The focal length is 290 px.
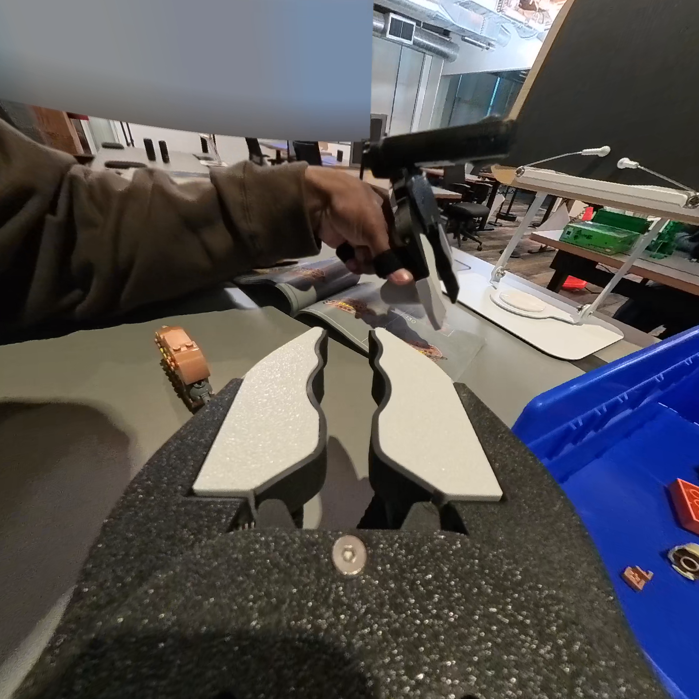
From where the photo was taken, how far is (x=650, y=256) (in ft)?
4.462

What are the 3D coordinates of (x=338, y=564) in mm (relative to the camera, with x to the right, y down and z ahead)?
(-2, 37, 50)

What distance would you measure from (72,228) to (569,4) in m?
0.631

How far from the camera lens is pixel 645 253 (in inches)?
55.76

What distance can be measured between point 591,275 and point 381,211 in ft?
5.347

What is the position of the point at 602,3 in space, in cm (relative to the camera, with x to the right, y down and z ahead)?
(30.6, -41.7, 35.4)

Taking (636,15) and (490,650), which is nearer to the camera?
(490,650)

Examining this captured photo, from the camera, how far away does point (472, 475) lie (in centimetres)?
6.7

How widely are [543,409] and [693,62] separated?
1.478ft

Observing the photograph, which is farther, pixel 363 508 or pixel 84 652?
pixel 363 508

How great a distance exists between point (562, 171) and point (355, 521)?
19.17 inches

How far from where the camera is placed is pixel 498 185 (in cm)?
412.8

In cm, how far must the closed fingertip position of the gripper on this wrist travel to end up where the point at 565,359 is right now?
30.4

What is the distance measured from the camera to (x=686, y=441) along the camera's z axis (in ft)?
0.808

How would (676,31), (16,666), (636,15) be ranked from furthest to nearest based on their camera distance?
(636,15)
(676,31)
(16,666)

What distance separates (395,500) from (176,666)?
0.049 metres

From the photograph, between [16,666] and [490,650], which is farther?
[16,666]

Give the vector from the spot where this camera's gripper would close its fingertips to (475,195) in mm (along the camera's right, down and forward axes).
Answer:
(1766, -2156, 3971)

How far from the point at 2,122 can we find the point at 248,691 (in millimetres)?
368

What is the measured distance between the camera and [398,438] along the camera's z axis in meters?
0.076

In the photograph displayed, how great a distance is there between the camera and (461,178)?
350.6 cm

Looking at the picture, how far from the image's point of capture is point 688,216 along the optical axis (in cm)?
30.1

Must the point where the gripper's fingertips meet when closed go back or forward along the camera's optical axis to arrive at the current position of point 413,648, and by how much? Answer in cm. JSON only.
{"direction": "back", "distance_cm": 10.4}

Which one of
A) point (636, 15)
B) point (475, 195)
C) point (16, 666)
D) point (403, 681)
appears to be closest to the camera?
point (403, 681)

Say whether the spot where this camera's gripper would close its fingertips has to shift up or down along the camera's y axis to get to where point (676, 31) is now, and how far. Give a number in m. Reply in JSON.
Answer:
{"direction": "up", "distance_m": 0.324}

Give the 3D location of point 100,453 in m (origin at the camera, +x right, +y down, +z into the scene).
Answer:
(-0.157, 0.066, 0.185)

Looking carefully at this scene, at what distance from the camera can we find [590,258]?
51.48 inches
